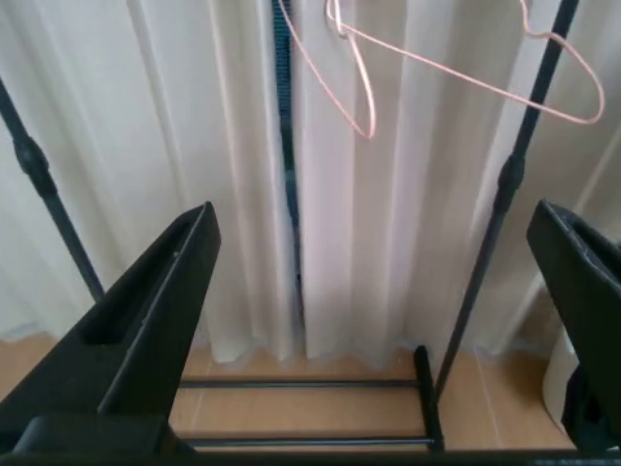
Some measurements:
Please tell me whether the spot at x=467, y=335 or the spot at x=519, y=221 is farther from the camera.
the spot at x=467, y=335
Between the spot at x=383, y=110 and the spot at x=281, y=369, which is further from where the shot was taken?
the spot at x=281, y=369
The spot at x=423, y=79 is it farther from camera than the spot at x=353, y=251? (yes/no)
no
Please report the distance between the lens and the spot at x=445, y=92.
0.787 m
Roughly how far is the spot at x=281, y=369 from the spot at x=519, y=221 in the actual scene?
0.797 m
